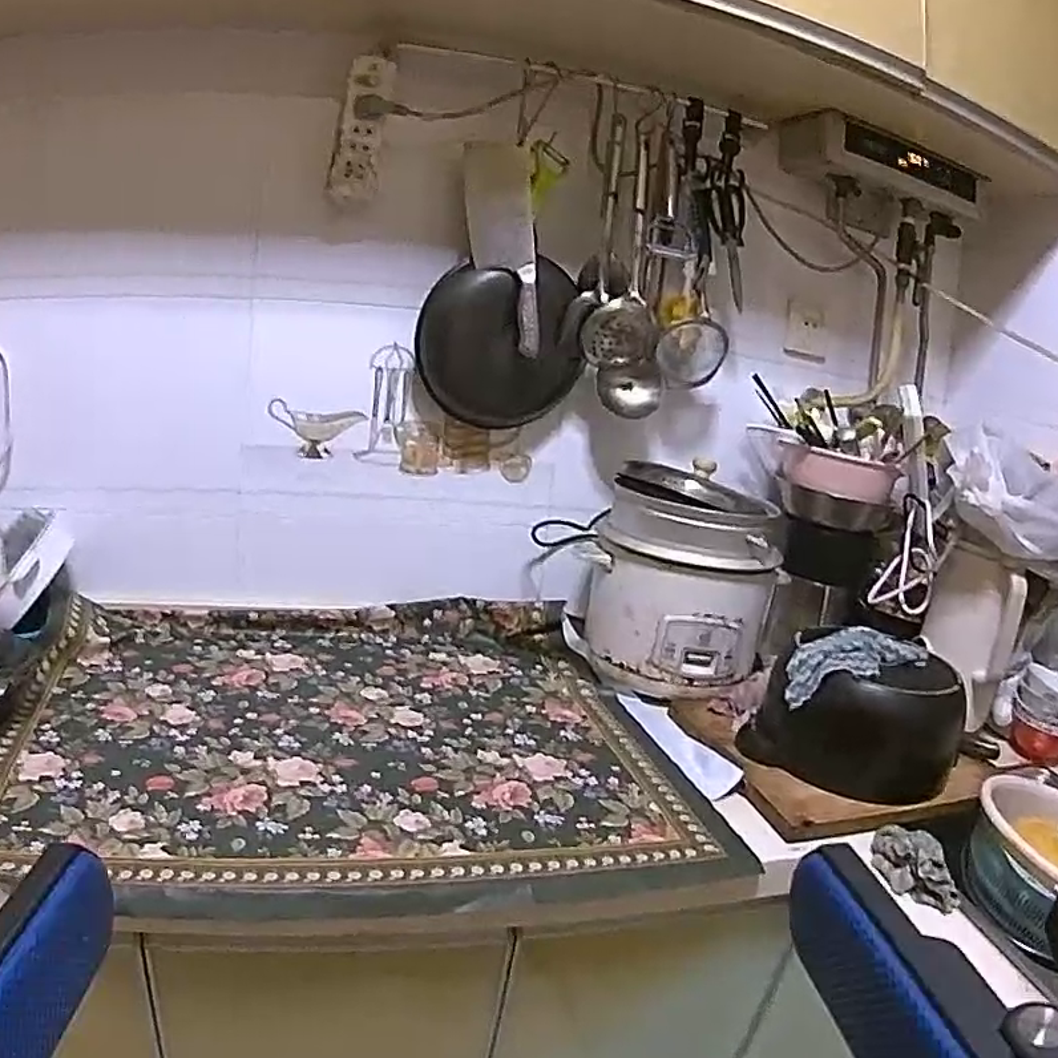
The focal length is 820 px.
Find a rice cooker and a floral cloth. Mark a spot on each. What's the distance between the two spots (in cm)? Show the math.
Rice cooker: pixel (682, 552), depth ~ 94.7 cm
Floral cloth: pixel (416, 744), depth ~ 87.3 cm
Offset in the image plane ~ 38.0 cm
Depth offset = 94.7 - 87.3 = 7.4 cm
Distance = sqrt(offset in the image plane**2 + depth offset**2) = sqrt(38.0**2 + 7.4**2) = 38.7 cm
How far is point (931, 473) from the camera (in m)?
1.00
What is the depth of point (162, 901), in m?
0.59
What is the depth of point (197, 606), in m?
1.09
